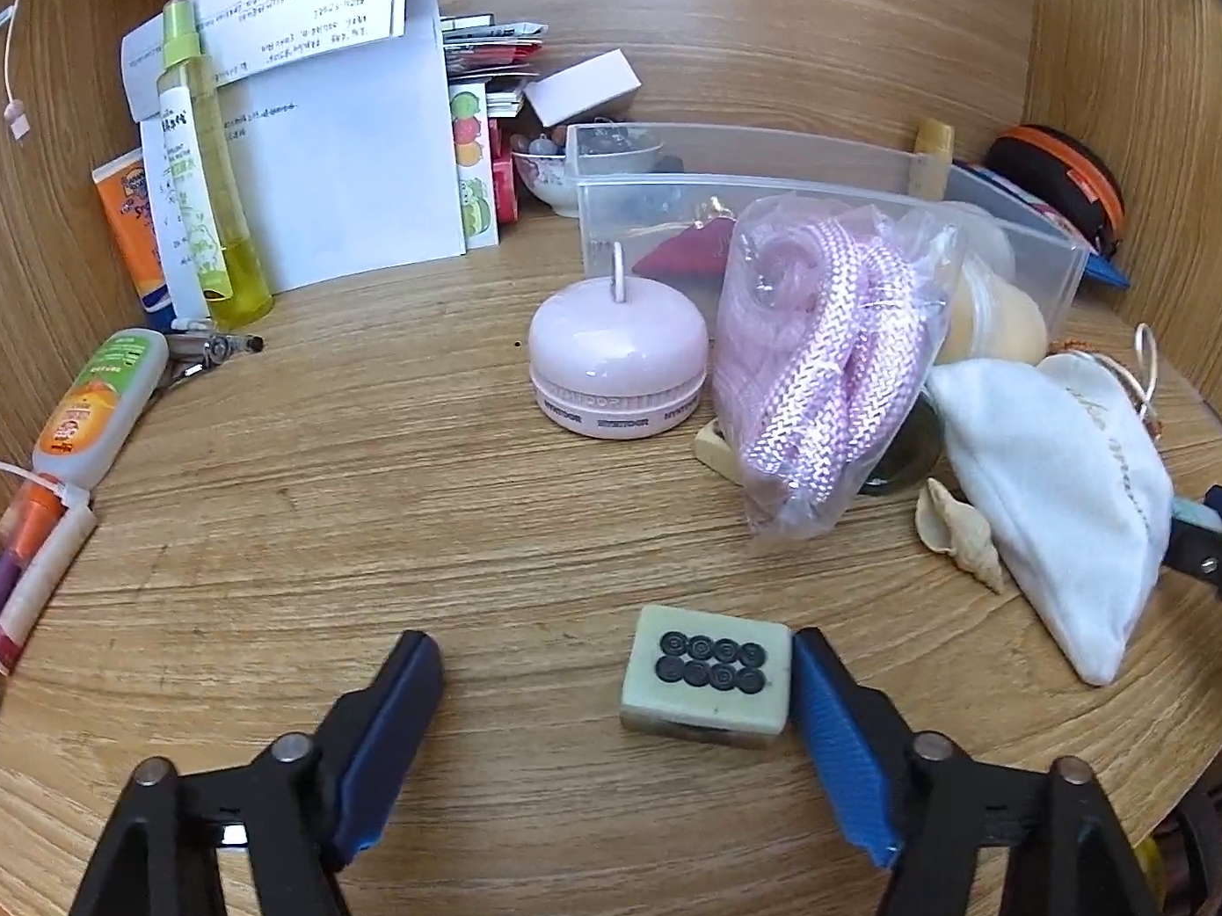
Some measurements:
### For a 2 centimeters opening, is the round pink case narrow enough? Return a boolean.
false

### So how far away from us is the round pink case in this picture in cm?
15.9 centimeters

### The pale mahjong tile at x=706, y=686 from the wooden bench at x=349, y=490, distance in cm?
12.8 centimeters

